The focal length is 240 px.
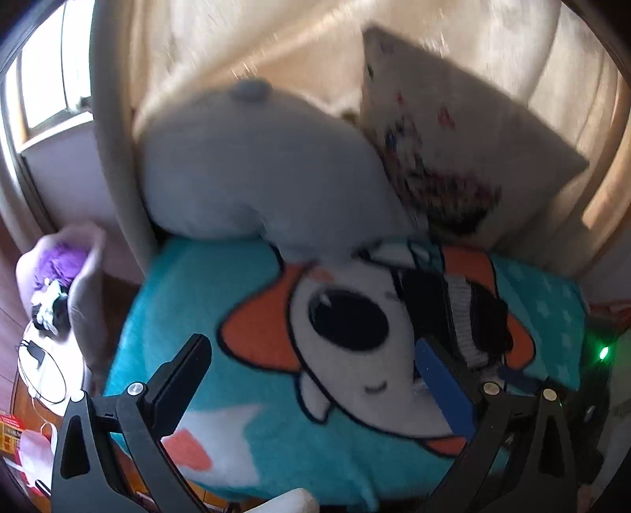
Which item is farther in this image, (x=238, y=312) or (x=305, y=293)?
(x=305, y=293)

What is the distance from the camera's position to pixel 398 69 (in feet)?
0.60

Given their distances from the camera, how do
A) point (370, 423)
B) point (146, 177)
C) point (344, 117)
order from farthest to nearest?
point (344, 117)
point (146, 177)
point (370, 423)

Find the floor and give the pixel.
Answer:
(36, 414)

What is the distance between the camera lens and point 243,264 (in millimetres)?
328

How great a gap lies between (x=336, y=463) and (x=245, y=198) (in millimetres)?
310

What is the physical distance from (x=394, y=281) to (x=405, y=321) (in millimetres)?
65

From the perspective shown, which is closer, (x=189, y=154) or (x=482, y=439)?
(x=482, y=439)

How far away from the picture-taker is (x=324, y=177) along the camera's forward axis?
0.26 meters

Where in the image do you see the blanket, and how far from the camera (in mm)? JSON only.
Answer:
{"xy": [178, 296], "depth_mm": 277}

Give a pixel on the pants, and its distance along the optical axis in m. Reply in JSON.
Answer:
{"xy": [458, 312], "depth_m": 0.260}

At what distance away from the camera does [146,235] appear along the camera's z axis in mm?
307

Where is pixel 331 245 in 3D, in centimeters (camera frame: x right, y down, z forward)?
(2.4, -2.7, 33.7)

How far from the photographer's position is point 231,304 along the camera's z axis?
0.944 ft

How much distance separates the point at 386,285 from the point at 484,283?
20.9 centimetres

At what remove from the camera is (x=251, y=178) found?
0.25 m

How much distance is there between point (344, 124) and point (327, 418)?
34.3 cm

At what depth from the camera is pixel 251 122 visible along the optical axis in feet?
0.74

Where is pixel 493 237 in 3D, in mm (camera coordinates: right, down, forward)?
(330, -49, 356)

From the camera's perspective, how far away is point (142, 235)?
30.2 cm
